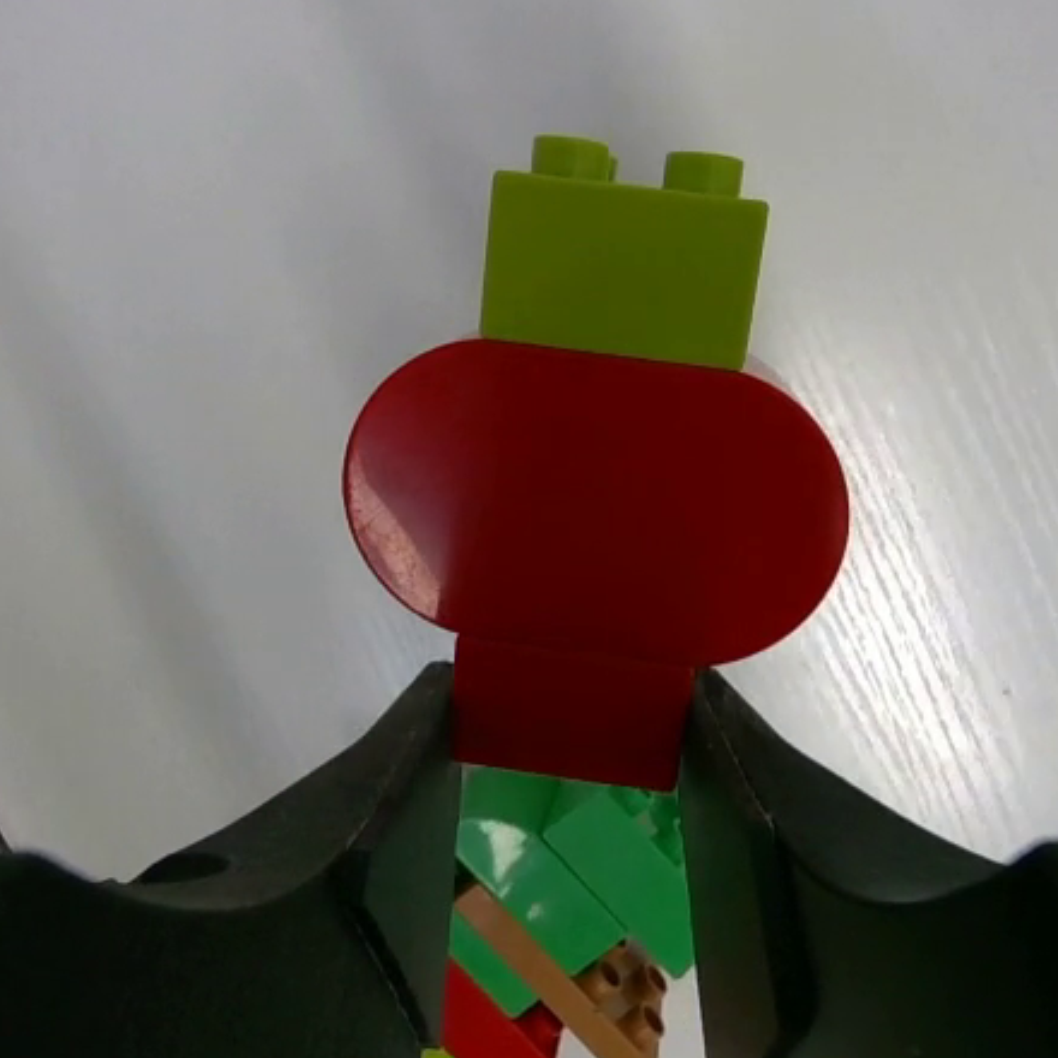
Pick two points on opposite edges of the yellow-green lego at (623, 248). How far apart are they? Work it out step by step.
Real size ≈ 3.1 cm
Endpoints: (489, 233), (759, 265)
Size in pixels = sqrt((759 - 489)^2 + (265 - 233)^2) = 272 px
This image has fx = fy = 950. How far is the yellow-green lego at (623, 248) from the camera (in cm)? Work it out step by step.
Depth = focal length * real size / size in pixels = 950 * 3.1 / 272 = 10.8 cm
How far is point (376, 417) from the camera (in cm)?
11.5
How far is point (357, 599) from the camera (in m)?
0.243
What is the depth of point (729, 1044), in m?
0.094
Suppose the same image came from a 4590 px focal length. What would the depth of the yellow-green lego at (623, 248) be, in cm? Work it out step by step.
Depth = focal length * real size / size in pixels = 4590 * 3.1 / 272 = 52.3 cm
